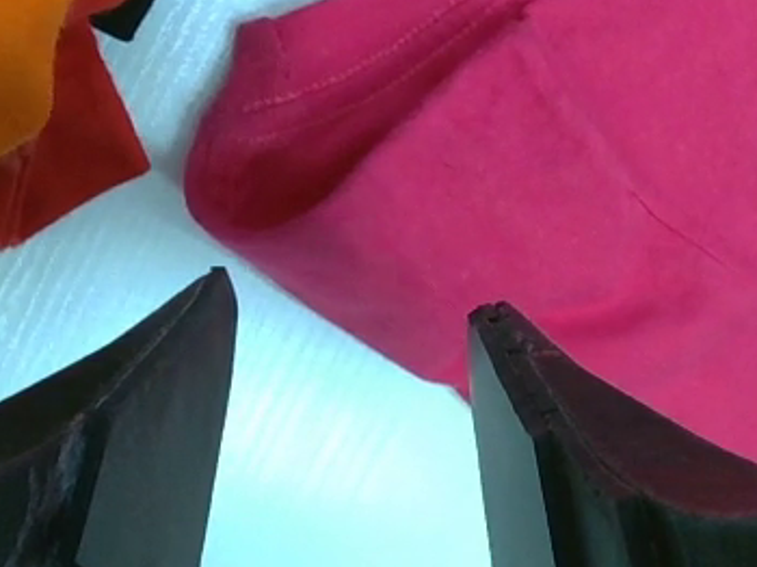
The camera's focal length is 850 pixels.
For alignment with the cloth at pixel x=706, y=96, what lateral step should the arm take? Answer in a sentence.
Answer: Compared with the fingertips, the cloth at pixel x=706, y=96 sits off to the side by 10.1 centimeters right.
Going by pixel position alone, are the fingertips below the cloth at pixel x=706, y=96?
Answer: Yes.
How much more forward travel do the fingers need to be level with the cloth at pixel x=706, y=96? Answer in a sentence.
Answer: The axial distance from the jaws to the cloth at pixel x=706, y=96 is 10.3 centimeters.
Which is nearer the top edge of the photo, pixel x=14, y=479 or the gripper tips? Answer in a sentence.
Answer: The gripper tips are nearer the top of the photo than pixel x=14, y=479.
